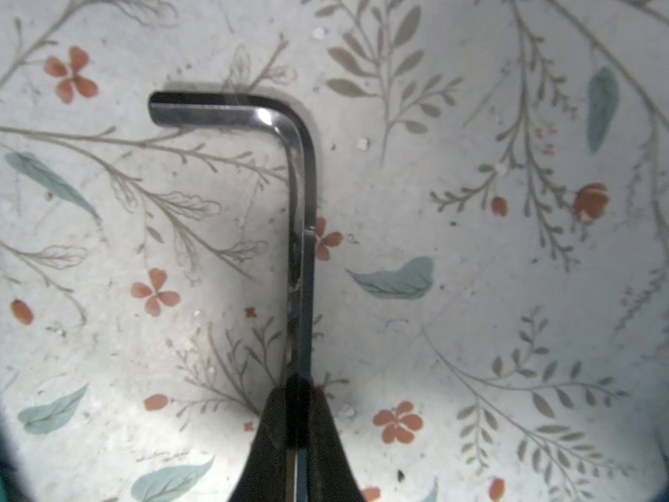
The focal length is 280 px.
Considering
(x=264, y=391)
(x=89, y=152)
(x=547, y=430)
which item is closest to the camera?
(x=89, y=152)

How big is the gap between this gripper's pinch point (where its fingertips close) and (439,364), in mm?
51

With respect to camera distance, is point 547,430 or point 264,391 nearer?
point 264,391

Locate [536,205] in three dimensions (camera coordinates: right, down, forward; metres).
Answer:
(0.064, -0.014, 0.100)

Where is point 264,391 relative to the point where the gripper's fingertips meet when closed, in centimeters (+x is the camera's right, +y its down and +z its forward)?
(-1.1, -0.3, 0.0)

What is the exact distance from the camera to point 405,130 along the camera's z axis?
8.8 centimetres

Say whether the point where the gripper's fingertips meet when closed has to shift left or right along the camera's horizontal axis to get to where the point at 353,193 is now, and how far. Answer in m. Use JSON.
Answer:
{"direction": "right", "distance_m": 0.019}

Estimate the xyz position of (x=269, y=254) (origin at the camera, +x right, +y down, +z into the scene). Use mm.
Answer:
(-21, 1, 87)

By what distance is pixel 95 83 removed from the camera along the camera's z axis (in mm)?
70

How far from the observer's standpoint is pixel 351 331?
3.80 inches

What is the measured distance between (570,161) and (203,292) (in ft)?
0.402

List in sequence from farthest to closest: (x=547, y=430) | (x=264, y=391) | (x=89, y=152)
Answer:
(x=547, y=430)
(x=264, y=391)
(x=89, y=152)

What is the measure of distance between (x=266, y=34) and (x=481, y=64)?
6.4cm

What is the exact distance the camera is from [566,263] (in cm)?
10.5

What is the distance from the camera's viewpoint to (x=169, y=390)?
89mm

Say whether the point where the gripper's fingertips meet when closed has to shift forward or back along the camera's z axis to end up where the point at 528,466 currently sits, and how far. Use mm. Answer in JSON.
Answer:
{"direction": "forward", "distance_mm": 23}

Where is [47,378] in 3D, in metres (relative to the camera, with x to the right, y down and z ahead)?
(-0.094, 0.039, 0.081)

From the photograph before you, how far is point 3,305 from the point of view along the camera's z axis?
75mm

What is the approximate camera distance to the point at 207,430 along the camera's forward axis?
0.307 ft

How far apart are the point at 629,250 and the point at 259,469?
0.132 meters

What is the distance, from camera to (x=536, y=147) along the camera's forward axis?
0.315 feet

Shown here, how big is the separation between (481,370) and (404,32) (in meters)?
0.106

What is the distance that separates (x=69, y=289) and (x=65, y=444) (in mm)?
52

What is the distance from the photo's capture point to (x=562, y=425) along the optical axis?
117 mm

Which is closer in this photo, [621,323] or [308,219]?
[308,219]

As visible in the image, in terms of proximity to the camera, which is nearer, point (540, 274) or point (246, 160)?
point (246, 160)
